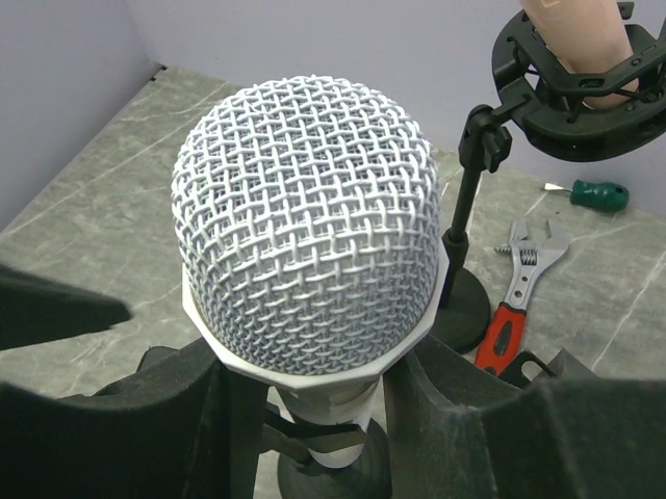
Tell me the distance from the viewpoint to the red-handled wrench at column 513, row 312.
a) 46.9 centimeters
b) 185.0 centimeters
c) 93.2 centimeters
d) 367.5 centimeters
a)
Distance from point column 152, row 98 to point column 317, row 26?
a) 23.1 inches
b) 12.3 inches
b)
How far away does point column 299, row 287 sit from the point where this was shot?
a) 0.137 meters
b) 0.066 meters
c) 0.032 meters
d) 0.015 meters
b)
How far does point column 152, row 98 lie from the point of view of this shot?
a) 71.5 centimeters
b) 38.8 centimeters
a)
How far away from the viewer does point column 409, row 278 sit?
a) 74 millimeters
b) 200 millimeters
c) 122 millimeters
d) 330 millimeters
a)
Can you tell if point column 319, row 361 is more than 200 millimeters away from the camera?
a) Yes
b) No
b)
